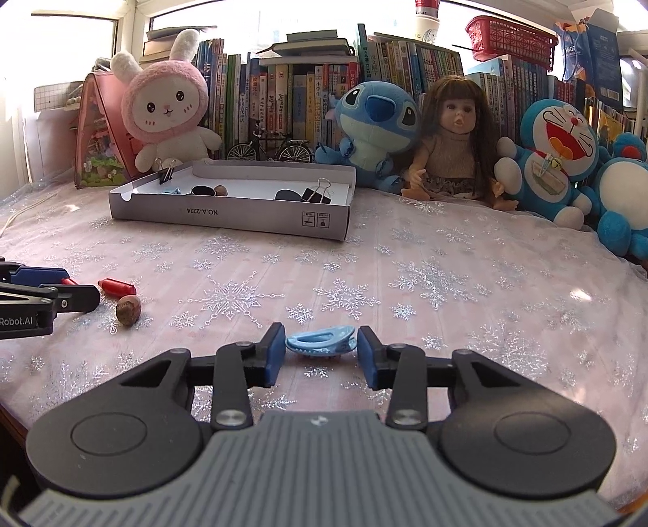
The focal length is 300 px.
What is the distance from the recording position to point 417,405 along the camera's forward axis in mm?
61

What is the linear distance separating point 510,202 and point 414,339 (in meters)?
0.40

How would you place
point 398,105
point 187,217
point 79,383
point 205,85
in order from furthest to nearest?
point 205,85, point 398,105, point 187,217, point 79,383

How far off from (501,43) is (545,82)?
13.6cm

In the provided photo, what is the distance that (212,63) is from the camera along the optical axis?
50.9 centimetres

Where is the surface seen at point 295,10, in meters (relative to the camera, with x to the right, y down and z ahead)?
(-0.070, -0.695, 0.638)

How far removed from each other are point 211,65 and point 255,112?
5.83 inches

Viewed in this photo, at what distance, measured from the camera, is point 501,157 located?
441 millimetres

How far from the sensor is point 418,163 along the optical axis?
1.524 feet

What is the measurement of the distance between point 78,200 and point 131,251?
0.925ft

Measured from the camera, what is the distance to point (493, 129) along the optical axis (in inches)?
16.80

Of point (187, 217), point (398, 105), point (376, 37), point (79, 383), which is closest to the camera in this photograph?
point (79, 383)

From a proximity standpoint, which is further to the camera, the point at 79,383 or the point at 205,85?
the point at 205,85

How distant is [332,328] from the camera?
0.16 metres

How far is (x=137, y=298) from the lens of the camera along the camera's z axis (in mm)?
174

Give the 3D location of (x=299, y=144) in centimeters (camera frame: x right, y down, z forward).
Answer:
(-4.0, -22.6, 57.3)

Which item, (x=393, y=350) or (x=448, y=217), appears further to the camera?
(x=448, y=217)

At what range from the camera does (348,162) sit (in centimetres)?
48.0

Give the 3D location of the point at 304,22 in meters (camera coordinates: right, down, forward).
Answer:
(-0.042, -0.653, 0.652)

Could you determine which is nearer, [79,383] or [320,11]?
[79,383]

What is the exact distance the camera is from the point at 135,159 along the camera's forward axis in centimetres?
47.3

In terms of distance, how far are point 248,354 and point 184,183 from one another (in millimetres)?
447

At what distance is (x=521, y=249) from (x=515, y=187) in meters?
0.19
